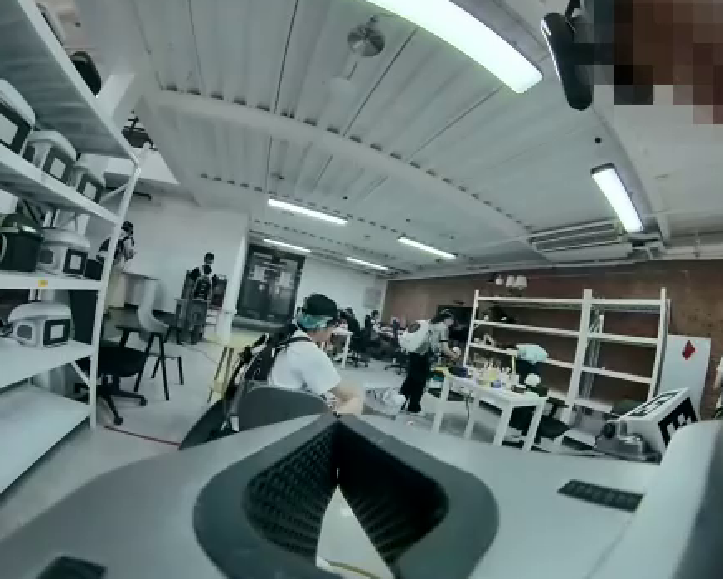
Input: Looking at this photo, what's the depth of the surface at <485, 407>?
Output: around 3.9 meters
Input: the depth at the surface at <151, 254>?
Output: around 3.8 meters
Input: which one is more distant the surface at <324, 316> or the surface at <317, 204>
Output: the surface at <317, 204>
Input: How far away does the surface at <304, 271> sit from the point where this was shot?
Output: around 5.0 meters
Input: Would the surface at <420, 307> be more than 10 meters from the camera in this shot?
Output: no
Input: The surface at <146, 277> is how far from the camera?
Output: around 3.7 meters
